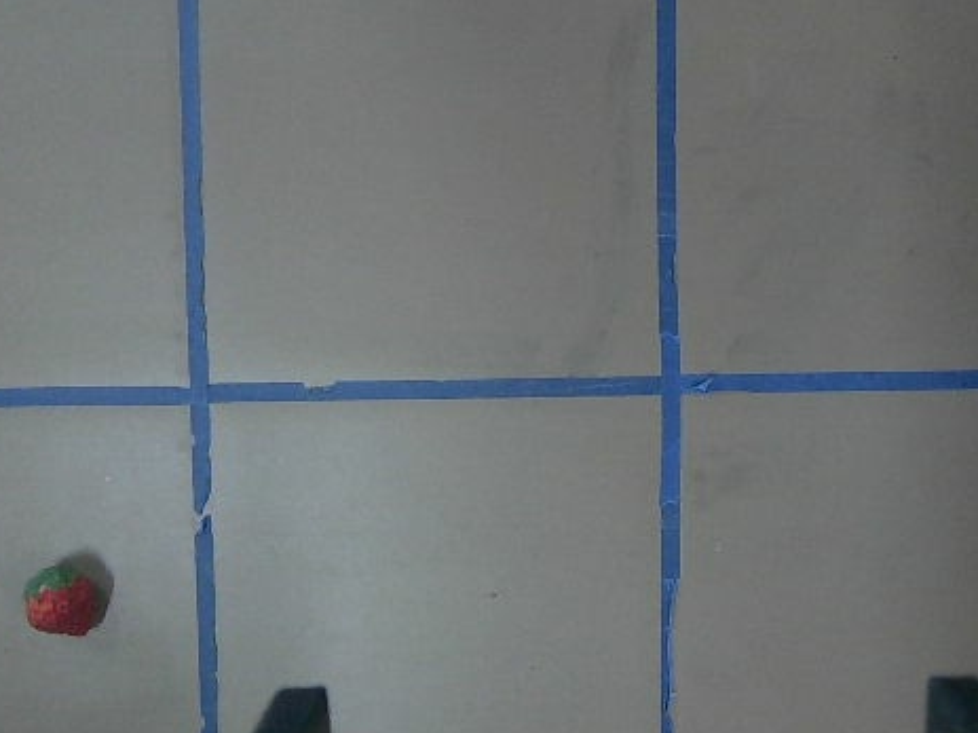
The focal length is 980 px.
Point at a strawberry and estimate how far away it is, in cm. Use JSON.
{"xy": [64, 603], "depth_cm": 48.6}
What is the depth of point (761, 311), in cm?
49.7
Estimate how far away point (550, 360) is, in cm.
50.0
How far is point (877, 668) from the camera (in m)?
0.509
